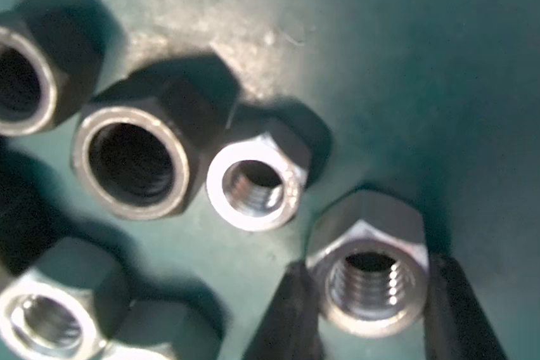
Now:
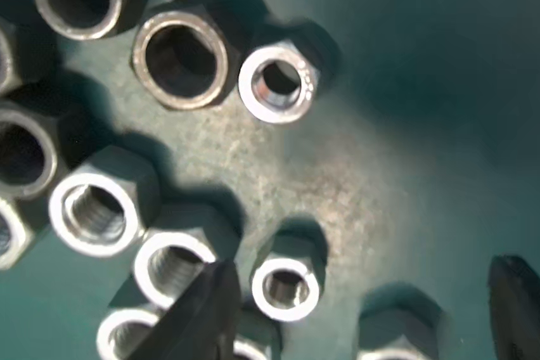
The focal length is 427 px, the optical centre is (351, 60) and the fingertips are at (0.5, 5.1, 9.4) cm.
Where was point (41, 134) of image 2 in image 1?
out of view
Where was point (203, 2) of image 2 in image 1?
[155, 92]
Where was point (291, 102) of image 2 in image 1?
[272, 206]
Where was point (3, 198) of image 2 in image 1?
out of view
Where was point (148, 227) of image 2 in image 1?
[110, 338]
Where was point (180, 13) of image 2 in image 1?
[126, 109]
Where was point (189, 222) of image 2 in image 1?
[158, 333]
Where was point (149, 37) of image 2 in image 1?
[89, 136]
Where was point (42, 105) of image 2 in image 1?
out of view
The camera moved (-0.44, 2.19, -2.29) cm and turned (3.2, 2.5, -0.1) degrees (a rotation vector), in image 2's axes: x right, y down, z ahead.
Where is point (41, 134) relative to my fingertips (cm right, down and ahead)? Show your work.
Match in image 1: out of view, so can't triangulate
Depth by eye ≈ 10.3 cm
Right of the camera = (x - centre x) * depth / focal length = (41 - 351) * 10.3 / 427 = -7.5 cm
Down from the camera = (y - centre y) * depth / focal length = (134 - 60) * 10.3 / 427 = 1.8 cm
Offset = (right, down, depth) - fingertips = (-7.5, 1.8, 10.3) - (0.5, 5.1, 9.4) = (-8.0, -3.3, 0.9) cm
Would closing now pinch that exact spot? no
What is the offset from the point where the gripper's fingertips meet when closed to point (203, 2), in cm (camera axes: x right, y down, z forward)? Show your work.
Match in image 1: (155, 92)
Lens distortion: small
Without the rotation = (155, 92) rotated by (-3.2, -2.5, 0.1) degrees = (131, 117)
Disparity in y = 117 - 2 = 115 px
Pixels from centre = 117 - 60 = 57 px
Depth = (focal length * move down - pixels from centre * move ahead) / disparity = (427 * 2.19 - 57 * (-2.29)) / 115 = (935.13 - (-130.53)) / 115 = 1065.66 / 115 = 9.3 cm
Right of the camera = (x - centre x) * depth / focal length = (203 - 351) * 9.3 / 427 = -3.2 cm
Down from the camera = (y - centre y) * depth / focal length = (2 - 60) * 9.3 / 427 = -1.3 cm
Offset = (right, down, depth) - fingertips = (-3.2, -1.3, 9.3) - (0.5, 5.1, 9.4) = (-3.7, -6.4, -0.1) cm
Would closing now pinch that exact spot? no
